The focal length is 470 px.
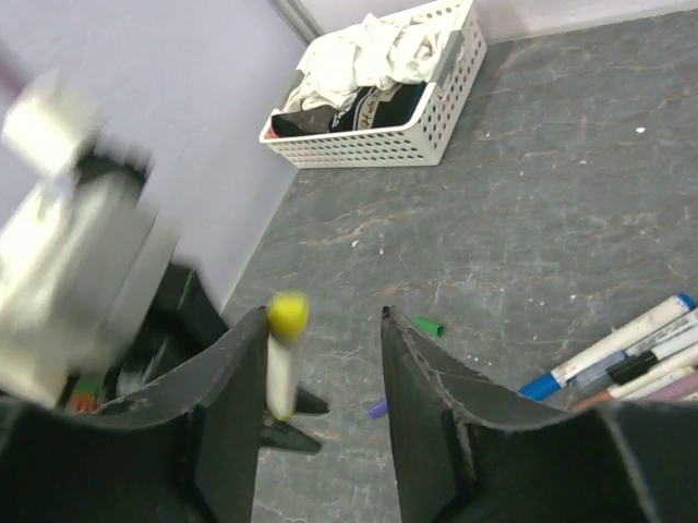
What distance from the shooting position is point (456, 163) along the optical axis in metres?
0.569

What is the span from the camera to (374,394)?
483 millimetres

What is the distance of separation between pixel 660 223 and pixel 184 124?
1.995 feet

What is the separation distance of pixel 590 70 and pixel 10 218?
2.275 feet

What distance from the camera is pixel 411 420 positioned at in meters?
0.088

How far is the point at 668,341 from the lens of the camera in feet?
1.142

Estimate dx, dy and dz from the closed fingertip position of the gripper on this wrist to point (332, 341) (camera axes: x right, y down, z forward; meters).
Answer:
(-0.013, 0.076, 0.400)

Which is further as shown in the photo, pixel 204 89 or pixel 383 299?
pixel 204 89

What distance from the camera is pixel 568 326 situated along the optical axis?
1.331 feet

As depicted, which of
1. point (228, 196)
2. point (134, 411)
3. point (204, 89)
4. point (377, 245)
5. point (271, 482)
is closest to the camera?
point (134, 411)

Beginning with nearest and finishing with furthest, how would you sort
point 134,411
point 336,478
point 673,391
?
point 134,411 < point 673,391 < point 336,478

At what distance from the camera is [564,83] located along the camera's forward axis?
0.532m

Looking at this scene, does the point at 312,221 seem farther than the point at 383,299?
Yes

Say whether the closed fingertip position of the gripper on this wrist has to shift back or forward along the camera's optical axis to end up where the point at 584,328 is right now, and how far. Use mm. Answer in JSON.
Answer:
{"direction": "forward", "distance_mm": 249}

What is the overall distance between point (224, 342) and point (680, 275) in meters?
0.392

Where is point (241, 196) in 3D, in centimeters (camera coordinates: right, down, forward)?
(-18.0, -10.8, 78.1)

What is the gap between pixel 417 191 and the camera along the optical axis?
585 mm

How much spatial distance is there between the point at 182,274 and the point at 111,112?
0.553 metres

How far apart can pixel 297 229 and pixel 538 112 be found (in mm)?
348

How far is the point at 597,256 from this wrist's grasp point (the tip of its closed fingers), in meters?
0.353

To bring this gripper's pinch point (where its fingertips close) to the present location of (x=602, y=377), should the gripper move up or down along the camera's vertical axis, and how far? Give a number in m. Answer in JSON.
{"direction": "down", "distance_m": 0.072}

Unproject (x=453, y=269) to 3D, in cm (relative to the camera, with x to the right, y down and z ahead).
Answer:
(10.9, 0.9, 50.1)

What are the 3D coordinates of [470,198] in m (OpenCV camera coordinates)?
(0.135, -0.070, 0.531)

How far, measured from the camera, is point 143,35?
631 mm

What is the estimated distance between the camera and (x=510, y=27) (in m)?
0.619

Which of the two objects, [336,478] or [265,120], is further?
[265,120]

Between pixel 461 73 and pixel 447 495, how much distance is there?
1.955ft
